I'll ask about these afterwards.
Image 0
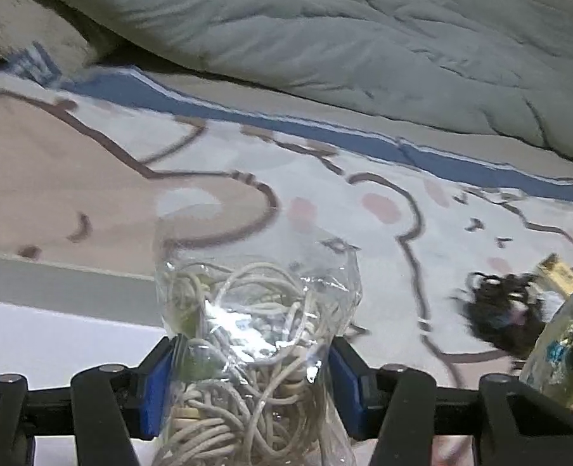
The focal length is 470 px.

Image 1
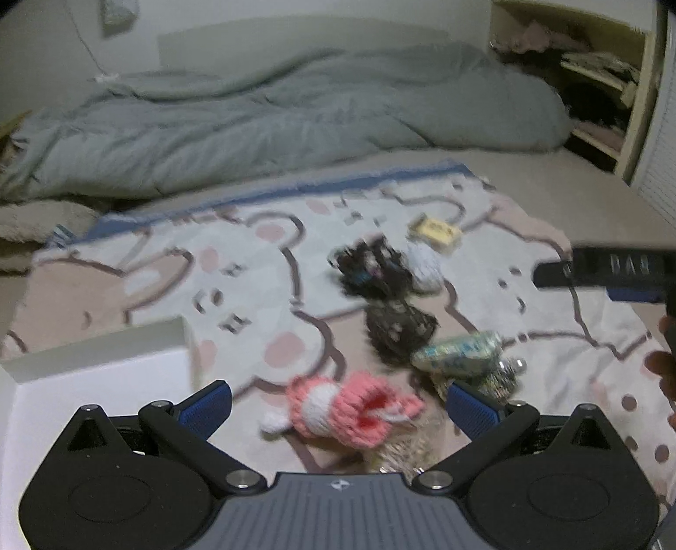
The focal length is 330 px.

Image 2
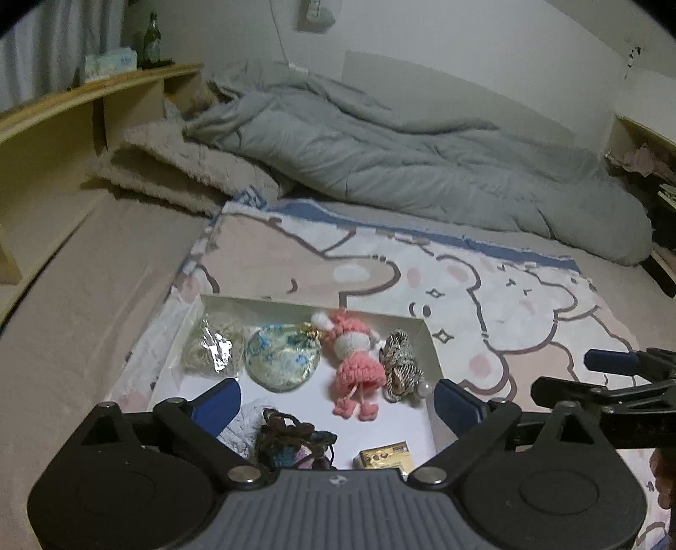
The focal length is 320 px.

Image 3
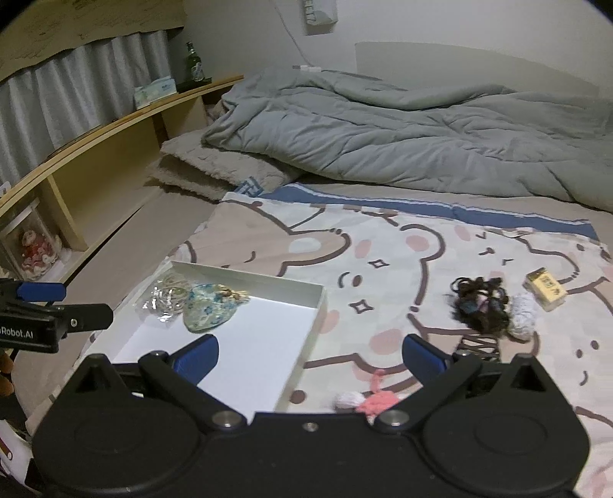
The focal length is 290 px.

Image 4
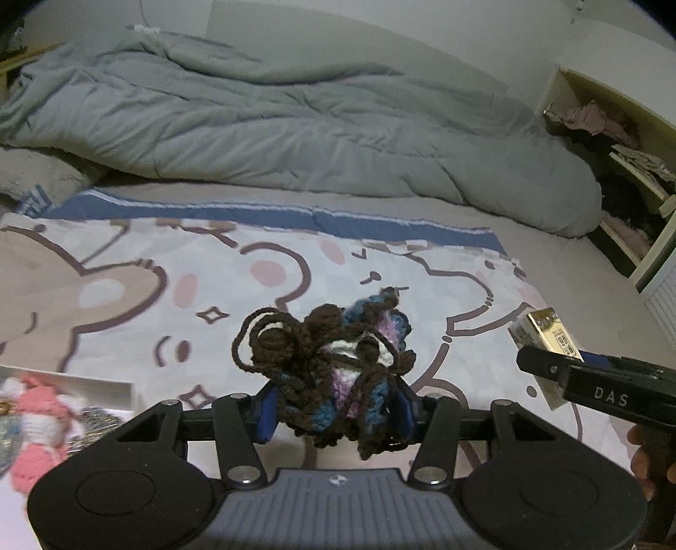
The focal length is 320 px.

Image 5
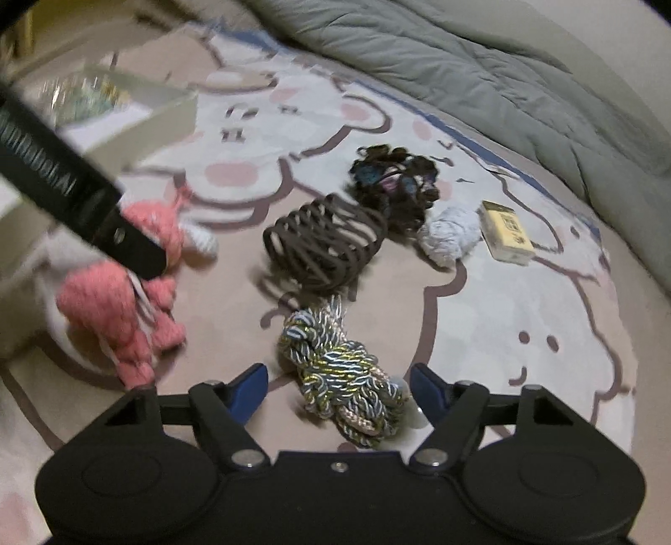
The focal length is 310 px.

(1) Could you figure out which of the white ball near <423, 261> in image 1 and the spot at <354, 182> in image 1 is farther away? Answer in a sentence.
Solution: Comparing the spot at <354, 182> in image 1 and the white ball near <423, 261> in image 1, the more distant object is the spot at <354, 182> in image 1.
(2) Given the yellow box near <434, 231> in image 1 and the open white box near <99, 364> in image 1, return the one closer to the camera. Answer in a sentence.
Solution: Between the yellow box near <434, 231> in image 1 and the open white box near <99, 364> in image 1, the one closer to the camera is the open white box.
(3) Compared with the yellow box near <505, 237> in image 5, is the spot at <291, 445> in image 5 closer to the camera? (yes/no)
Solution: Yes
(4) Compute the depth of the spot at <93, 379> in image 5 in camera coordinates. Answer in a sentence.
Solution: Looking through the camera, the spot at <93, 379> in image 5 is about 14.2cm away.
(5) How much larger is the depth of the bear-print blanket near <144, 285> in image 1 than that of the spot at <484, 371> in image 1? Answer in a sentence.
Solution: Relative to the camera, the bear-print blanket near <144, 285> in image 1 is deeper than the spot at <484, 371> in image 1 by 15.5cm.
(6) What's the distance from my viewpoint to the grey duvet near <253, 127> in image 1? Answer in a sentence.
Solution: In camera coordinates, the grey duvet near <253, 127> in image 1 has a depth of 69.1cm.
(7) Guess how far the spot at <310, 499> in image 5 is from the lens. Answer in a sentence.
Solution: From where the picture was taken, the spot at <310, 499> in image 5 is about 4.5cm away.
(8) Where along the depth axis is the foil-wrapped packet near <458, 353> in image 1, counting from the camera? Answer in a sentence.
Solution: The foil-wrapped packet near <458, 353> in image 1 is at a depth of 25.7cm.
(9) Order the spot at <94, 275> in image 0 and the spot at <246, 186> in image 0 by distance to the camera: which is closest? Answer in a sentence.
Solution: The spot at <94, 275> in image 0 and the spot at <246, 186> in image 0 differ in depth, and the closer of them is the spot at <94, 275> in image 0.
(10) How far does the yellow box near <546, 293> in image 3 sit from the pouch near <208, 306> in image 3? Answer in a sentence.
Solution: The actual distance between the pouch near <208, 306> in image 3 and the yellow box near <546, 293> in image 3 is close to 53.6cm.
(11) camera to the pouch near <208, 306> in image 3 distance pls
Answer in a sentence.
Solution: The image puts the pouch near <208, 306> in image 3 at a depth of 41.5cm.
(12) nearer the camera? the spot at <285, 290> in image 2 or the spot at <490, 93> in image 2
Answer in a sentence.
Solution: The spot at <285, 290> in image 2 and the spot at <490, 93> in image 2 differ in depth, and the closer of them is the spot at <285, 290> in image 2.
